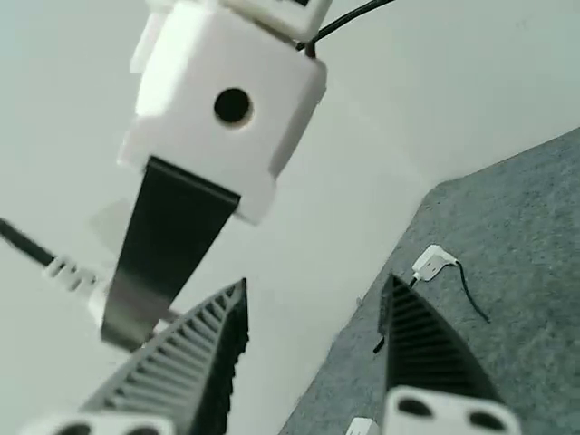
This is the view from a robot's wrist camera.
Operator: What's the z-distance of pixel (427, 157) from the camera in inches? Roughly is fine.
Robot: roughly 33 in
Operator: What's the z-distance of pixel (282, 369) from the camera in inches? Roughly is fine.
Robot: roughly 24 in
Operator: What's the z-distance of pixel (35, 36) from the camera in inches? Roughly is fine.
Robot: roughly 22 in
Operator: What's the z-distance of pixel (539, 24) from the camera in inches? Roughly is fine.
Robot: roughly 24 in
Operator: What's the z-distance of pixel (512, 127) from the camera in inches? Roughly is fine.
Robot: roughly 28 in
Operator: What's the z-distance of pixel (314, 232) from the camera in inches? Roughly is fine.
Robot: roughly 28 in
